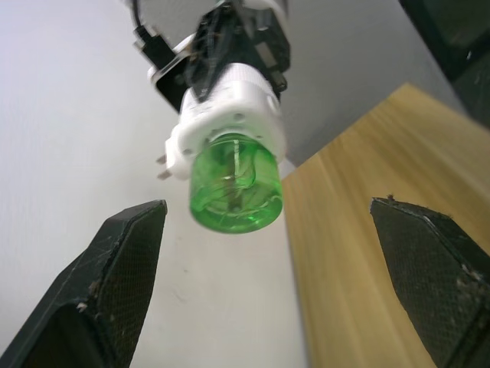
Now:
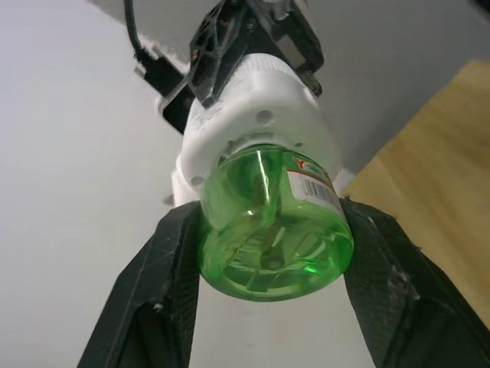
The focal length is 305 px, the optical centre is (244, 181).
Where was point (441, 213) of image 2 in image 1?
[363, 206]
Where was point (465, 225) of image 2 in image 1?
hidden
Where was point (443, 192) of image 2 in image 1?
[367, 189]
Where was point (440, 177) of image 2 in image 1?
[367, 176]
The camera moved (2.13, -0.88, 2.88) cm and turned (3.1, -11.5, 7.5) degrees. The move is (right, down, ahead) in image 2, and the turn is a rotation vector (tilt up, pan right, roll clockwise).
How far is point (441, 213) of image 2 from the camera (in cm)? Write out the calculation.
Match in image 1: (363, 206)
Lens distortion: small
With the camera's turn undone = (363, 206) rotated by (-3.1, 11.5, -7.5) degrees = (445, 204)
Disparity in y = 204 − 213 = -9 px, too small to triangulate
Depth by eye ≈ 37.4 cm
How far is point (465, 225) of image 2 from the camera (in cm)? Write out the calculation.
Match in image 1: hidden, so can't triangulate
Depth by eye ≈ 33.7 cm
